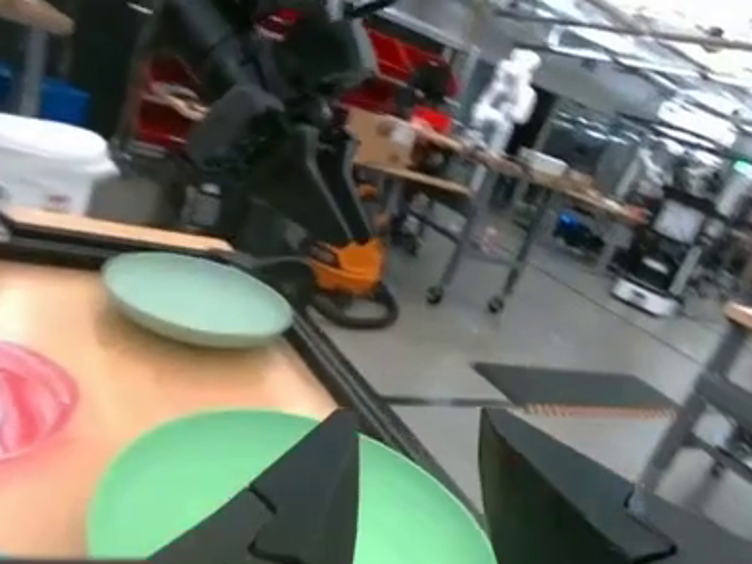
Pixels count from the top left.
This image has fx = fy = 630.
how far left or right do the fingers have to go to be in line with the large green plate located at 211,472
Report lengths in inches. 4.3 to the left
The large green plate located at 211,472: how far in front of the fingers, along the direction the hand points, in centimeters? 27.2
